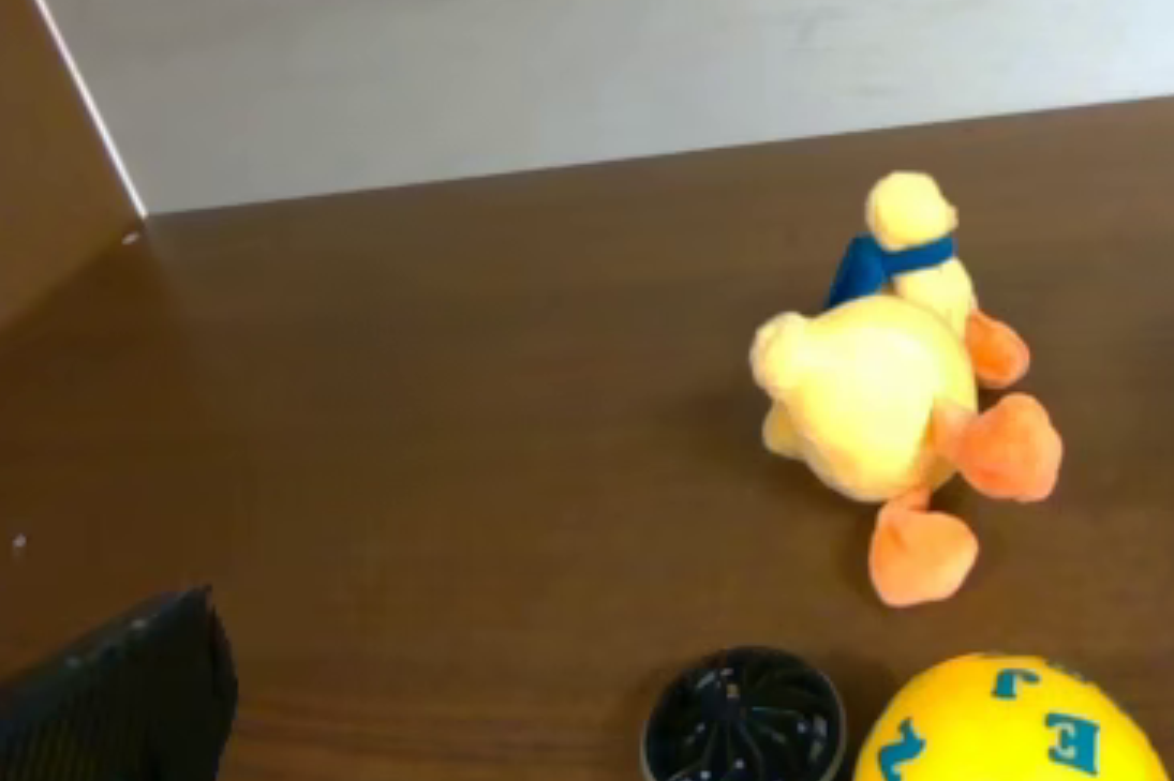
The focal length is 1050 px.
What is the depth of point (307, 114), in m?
0.680
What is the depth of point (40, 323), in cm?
61.5
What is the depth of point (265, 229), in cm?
67.3
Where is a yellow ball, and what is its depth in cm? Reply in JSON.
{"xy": [1008, 763], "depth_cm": 20.6}
